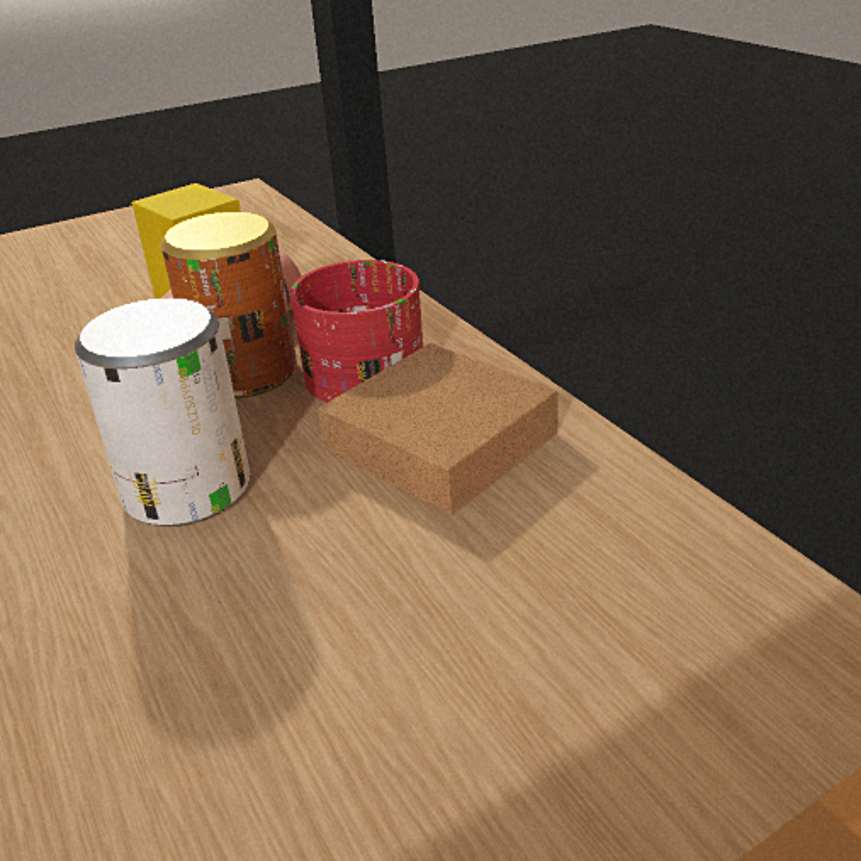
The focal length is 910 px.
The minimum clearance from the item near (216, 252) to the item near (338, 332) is 0.7 cm.
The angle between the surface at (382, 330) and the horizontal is 90°.
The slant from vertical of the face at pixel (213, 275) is 0°.
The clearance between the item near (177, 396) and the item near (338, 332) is 7.9 cm.
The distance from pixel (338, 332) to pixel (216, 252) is 9.0 cm.
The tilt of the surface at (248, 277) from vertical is 0°.
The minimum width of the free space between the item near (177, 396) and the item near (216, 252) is 6.2 cm.
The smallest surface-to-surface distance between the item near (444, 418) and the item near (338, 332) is 0.5 cm.
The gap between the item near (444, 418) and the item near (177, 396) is 4.7 cm.
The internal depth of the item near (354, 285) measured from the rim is 6.6 cm.
